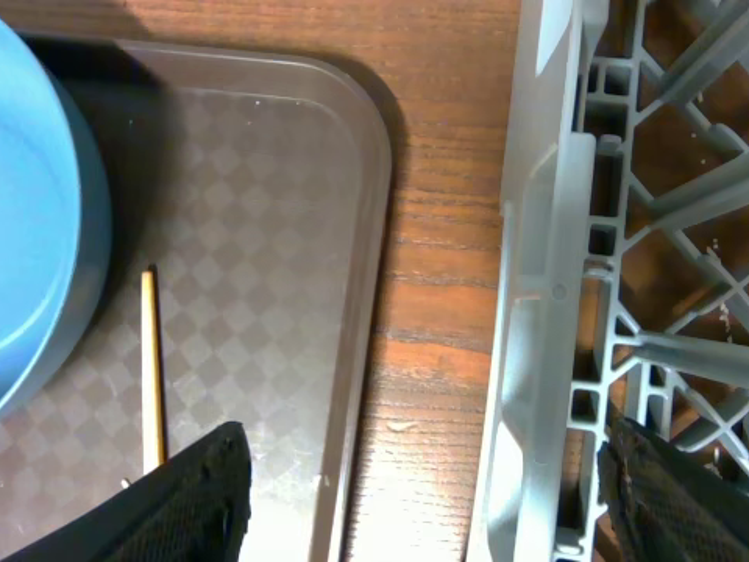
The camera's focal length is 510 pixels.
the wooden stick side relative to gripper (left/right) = left
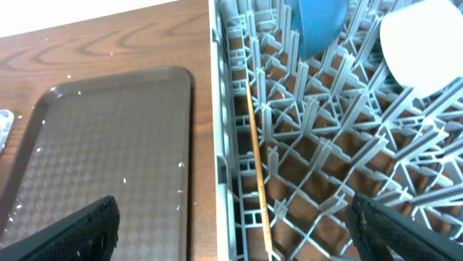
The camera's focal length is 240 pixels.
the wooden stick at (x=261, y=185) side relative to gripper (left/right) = right
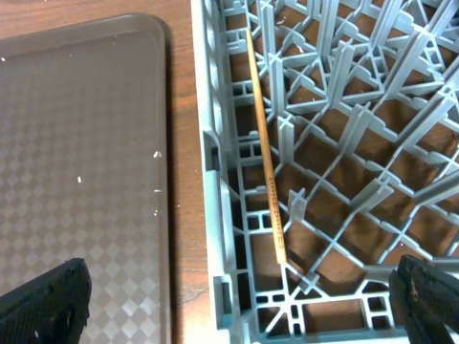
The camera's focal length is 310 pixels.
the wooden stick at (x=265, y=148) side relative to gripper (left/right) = right
